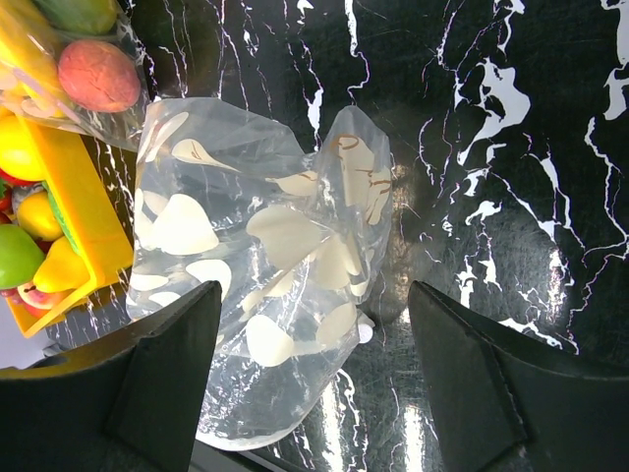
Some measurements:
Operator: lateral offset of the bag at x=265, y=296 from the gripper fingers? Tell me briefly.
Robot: Something like 0.9in to the left.
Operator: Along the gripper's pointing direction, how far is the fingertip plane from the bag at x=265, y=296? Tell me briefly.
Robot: 0.5in or so.
